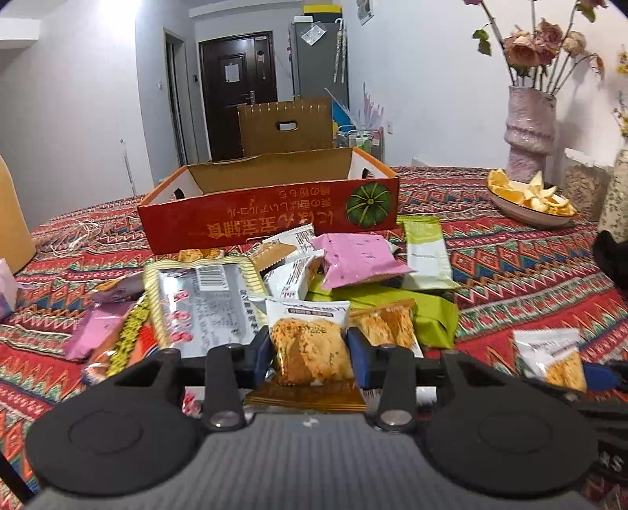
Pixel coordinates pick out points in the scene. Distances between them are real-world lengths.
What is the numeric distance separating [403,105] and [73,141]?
9.947 feet

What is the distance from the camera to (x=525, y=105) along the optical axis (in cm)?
44.4

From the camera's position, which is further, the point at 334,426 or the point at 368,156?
the point at 368,156

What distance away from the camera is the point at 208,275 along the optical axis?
0.715ft

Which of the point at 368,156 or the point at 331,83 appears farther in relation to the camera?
the point at 331,83

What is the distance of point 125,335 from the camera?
168 millimetres

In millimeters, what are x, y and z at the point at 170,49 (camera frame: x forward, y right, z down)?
(2661, -1778, -2672)

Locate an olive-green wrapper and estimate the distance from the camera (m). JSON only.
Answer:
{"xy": [434, 317], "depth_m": 0.199}

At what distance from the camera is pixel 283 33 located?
11.623 feet

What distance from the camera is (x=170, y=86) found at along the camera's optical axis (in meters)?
2.81

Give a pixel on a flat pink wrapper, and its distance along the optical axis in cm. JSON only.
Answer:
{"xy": [356, 260], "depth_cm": 23.7}

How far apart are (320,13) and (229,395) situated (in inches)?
134.30

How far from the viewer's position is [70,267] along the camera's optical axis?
329 millimetres

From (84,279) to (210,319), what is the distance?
0.889ft

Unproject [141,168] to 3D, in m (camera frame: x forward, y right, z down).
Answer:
(2.377, -1.630, -0.887)

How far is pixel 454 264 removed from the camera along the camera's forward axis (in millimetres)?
294

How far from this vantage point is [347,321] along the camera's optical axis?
0.476 feet

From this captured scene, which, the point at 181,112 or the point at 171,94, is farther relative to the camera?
the point at 181,112

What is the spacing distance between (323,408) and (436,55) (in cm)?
142.4
